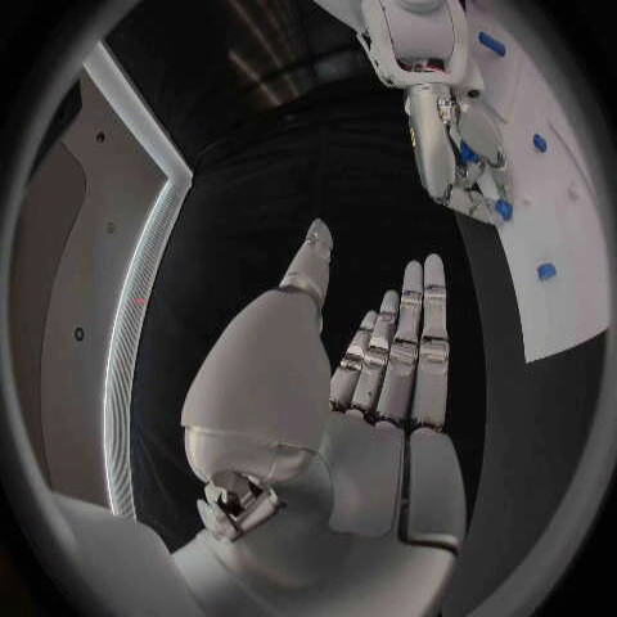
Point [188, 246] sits 97.0 cm from the camera.
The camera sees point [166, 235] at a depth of 103.6 cm.
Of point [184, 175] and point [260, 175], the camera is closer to point [260, 175].
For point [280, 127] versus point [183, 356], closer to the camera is point [183, 356].
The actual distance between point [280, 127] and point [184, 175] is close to 93.7 cm.
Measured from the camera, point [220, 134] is 103.9 cm away.
